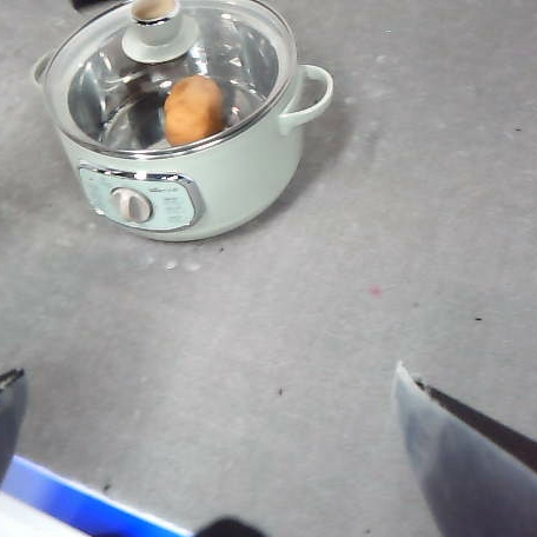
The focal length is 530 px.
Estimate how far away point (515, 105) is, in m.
0.599
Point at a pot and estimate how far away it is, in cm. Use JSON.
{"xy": [187, 176], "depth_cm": 45.9}
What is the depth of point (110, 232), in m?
0.582
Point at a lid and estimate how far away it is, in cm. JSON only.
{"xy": [224, 60], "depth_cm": 56.9}
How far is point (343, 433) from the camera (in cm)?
43.4
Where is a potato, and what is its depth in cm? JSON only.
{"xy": [192, 110], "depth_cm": 51.9}
